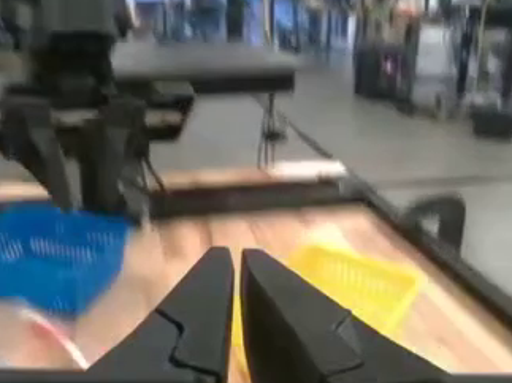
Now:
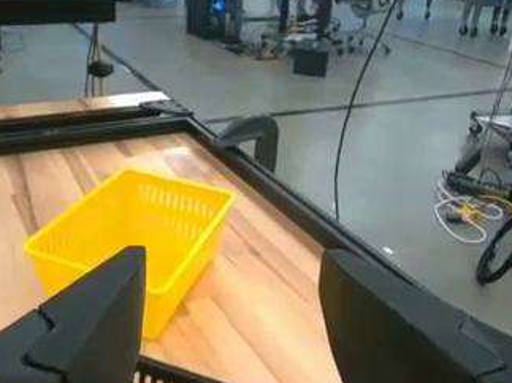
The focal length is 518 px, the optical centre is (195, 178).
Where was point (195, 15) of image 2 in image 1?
[364, 76]
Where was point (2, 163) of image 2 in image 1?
[191, 226]
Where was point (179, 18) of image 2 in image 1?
[347, 79]
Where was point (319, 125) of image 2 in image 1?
[506, 195]
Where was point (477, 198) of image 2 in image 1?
out of view
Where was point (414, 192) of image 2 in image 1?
out of view
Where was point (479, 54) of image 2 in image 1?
out of view
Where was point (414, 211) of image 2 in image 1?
out of view
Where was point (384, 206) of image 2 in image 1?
out of view
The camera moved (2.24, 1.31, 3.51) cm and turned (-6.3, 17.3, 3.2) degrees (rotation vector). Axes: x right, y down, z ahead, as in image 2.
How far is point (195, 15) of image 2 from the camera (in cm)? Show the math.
In image 1: (364, 76)
Lens distortion: small
With the camera's turn undone = (364, 76) rotated by (6.3, -17.3, -3.2) degrees = (197, 17)
Parallax in x = 197 − 195 = 2 px, too small to triangulate
Estimated depth ≈ 480.9 cm
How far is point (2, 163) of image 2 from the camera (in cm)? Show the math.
In image 1: (191, 226)
Lens distortion: small
With the camera's turn undone = (191, 226) rotated by (6.3, -17.3, -3.2) degrees = (31, 174)
Parallax in x = 31 − 2 = 29 px
Pixels from centre = 31 − 195 = -164 px
Depth = (focal length × move right − pixels from centre × move ahead) / parallax = (518 × 2.24 − (-164) × 3.51) / 29 = (1160.32 − (-575.64)) / 29 = 1735.96 / 29 = 59.9 cm
